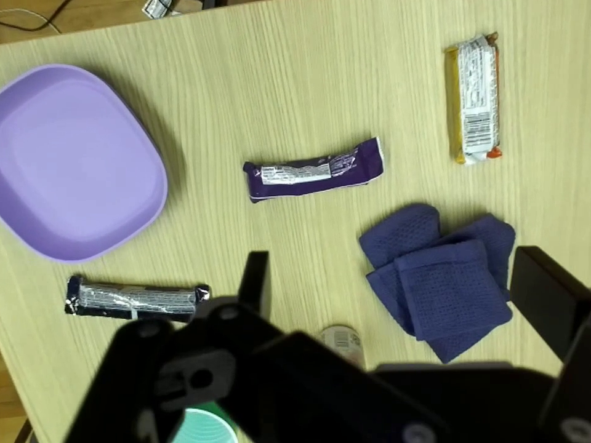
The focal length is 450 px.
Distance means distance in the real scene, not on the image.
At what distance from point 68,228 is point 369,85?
1.193ft

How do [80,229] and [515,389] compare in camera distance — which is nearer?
[515,389]

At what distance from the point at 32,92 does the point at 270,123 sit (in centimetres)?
23.9

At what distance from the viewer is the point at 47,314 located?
546mm

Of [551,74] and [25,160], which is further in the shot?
[25,160]

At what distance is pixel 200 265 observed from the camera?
1.706 feet

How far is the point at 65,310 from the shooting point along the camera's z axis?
1.737 ft

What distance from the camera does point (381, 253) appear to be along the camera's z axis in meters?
0.48

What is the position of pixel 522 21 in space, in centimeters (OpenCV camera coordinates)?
(22.0, -19.5, 42.9)

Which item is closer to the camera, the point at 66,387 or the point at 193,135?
the point at 193,135

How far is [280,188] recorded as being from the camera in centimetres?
46.1

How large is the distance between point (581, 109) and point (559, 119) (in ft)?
0.07

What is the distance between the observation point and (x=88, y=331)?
0.55 meters

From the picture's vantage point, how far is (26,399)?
1.927ft

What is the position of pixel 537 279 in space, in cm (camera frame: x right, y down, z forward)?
(7.5, 1.8, 13.8)

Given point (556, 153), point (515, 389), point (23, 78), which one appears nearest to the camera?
point (515, 389)

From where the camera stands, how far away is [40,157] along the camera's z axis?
0.48 meters

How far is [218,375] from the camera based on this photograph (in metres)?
0.11

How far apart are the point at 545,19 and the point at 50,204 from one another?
0.55 metres

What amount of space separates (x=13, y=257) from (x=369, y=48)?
0.46m

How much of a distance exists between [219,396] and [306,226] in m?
0.39

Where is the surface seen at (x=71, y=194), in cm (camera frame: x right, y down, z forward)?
(-24.4, -2.9, 49.6)

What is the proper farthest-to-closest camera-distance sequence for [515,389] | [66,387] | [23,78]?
1. [66,387]
2. [23,78]
3. [515,389]
